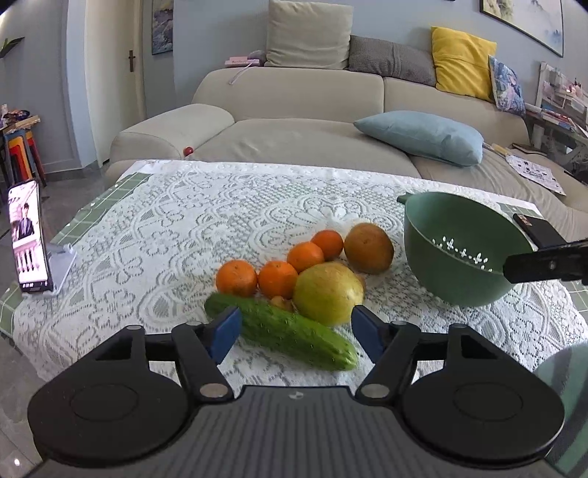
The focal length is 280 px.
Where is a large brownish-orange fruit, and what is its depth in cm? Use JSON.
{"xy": [368, 248], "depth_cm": 32.4}
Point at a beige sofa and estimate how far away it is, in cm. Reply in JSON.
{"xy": [301, 110], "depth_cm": 122.7}
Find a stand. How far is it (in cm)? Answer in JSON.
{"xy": [60, 264], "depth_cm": 31.8}
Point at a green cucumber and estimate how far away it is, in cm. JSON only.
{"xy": [282, 326], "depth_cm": 23.6}
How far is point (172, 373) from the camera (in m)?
0.212
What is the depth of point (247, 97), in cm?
122.4
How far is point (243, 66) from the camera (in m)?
1.239
